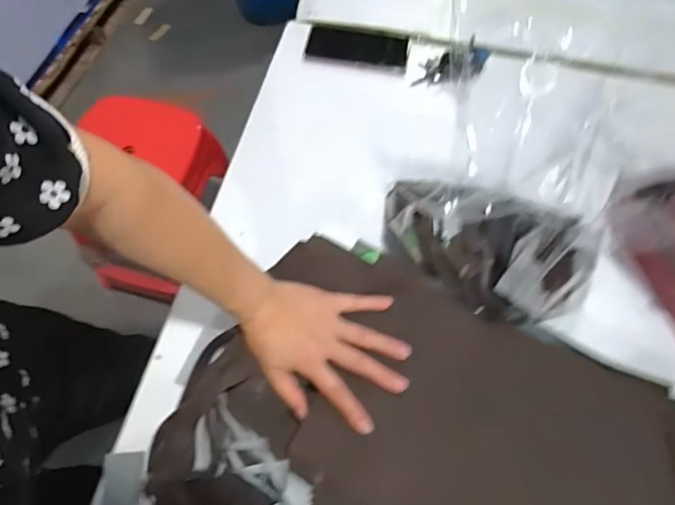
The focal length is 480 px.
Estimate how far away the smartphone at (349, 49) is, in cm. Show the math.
Edges: (306, 40), (407, 55)
Physical span across the line of sight ≈ 16.4 cm
Span in pixels = √((407 − 306)² + (55 − 40)²) = 102 px
Depth = focal length × physical span ÷ span in pixels = 480 × 16.4 ÷ 102 = 77.2 cm
